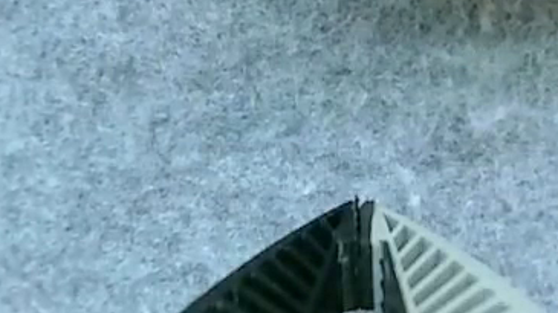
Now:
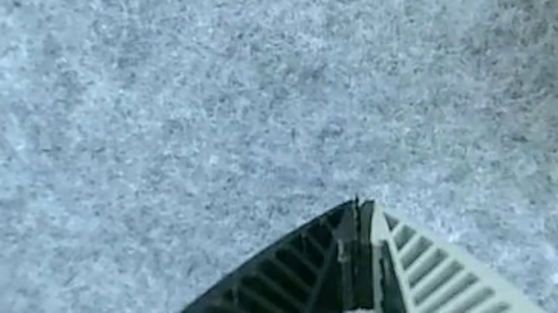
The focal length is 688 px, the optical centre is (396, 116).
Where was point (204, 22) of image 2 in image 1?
[6, 51]
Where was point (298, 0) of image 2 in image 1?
[87, 1]
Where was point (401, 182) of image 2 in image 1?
[242, 150]
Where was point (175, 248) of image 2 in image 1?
[53, 276]
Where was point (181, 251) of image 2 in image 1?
[60, 277]
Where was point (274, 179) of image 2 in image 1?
[122, 183]
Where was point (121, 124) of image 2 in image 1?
out of view
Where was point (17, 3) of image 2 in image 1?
out of view
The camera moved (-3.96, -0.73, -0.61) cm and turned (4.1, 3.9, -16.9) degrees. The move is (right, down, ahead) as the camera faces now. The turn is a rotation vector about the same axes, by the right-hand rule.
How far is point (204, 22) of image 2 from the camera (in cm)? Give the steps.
Match in image 1: (6, 51)
Lens distortion: small
Corrected for the turn = (6, 51) rotated by (-4.1, -3.9, 16.9) degrees = (-23, -23)
Parallax in x = -23 - 204 = -227 px
Pixels from centre = -23 - 396 = -419 px
Depth = (focal length × move right - pixels from centre × move ahead) / parallax = (688 × (-3.96) - (-419) × (-0.61)) / (-227) = (-2724.48 - 255.59) / (-227) = -2980.07 / (-227) = 13.1 cm
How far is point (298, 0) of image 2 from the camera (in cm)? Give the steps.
Match in image 1: (87, 1)
Lens distortion: small
Corrected for the turn = (87, 1) rotated by (-4.1, -3.9, 16.9) degrees = (75, -45)
Parallax in x = 75 - 298 = -223 px
Pixels from centre = 75 - 396 = -321 px
Depth = (focal length × move right - pixels from centre × move ahead) / parallax = (688 × (-3.96) - (-321) × (-0.61)) / (-223) = (-2724.48 - 195.81) / (-223) = -2920.29 / (-223) = 13.1 cm
